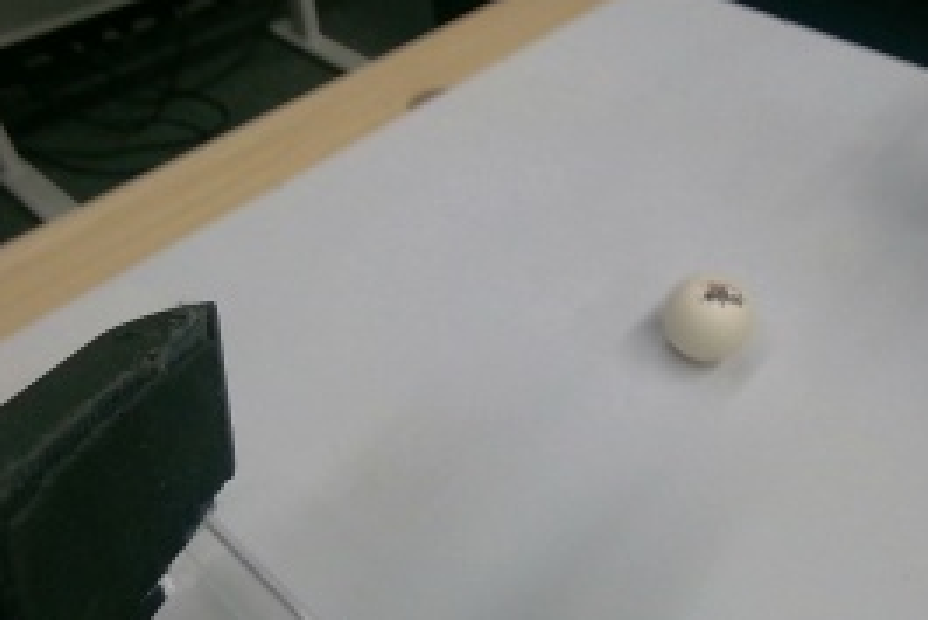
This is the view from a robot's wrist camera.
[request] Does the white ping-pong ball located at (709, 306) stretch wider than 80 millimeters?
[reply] no
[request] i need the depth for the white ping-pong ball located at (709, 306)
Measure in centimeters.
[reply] 33.4 centimeters
